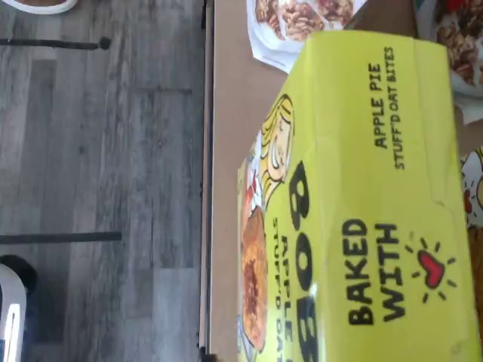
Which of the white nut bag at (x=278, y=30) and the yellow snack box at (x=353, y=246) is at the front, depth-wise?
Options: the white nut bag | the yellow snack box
the yellow snack box
